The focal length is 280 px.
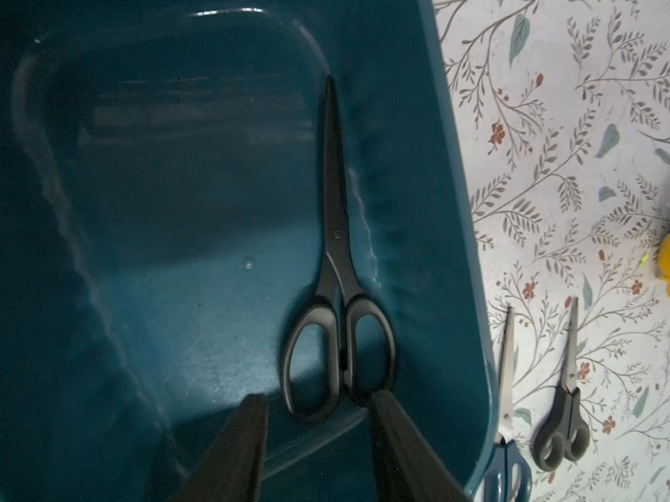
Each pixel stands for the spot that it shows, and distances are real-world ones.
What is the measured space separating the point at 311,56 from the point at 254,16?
0.030 m

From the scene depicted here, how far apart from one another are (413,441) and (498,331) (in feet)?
0.544

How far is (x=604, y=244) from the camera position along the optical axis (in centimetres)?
22.8

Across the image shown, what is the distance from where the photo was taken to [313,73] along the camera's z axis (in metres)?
0.143

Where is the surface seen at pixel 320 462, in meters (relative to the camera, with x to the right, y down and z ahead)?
(-0.009, 0.114, 0.162)

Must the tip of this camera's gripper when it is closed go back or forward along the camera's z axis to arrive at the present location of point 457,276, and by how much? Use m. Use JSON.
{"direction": "forward", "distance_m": 0.040}

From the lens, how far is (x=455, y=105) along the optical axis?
6.66 inches

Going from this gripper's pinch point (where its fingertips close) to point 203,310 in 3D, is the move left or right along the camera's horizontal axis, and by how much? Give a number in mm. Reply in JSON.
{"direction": "left", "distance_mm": 64}

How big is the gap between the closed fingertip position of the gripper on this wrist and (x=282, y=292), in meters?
0.069

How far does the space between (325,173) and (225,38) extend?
73mm

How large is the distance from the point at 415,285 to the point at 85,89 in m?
0.176

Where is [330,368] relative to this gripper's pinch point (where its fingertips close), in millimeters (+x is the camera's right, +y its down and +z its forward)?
(0, 13, 66)

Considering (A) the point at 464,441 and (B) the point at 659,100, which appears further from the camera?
(B) the point at 659,100

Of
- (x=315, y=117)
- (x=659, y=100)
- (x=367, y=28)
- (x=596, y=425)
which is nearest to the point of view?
(x=367, y=28)

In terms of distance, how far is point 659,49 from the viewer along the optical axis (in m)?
0.220

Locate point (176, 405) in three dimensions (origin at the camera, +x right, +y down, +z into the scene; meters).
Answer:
(-0.080, 0.073, 0.140)

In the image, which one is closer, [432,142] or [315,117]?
[432,142]

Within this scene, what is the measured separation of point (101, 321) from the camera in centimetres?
12.4

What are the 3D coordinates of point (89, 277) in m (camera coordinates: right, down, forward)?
(-0.109, 0.011, 0.121)

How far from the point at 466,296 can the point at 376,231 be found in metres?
0.058

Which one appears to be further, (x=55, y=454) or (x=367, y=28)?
(x=367, y=28)

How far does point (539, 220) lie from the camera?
8.00 inches

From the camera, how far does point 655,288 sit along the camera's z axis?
254mm

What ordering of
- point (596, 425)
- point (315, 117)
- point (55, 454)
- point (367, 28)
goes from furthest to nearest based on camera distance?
point (596, 425) → point (315, 117) → point (367, 28) → point (55, 454)

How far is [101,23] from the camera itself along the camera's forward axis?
4.35 inches

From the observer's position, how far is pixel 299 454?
161 millimetres

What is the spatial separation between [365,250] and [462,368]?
7.8cm
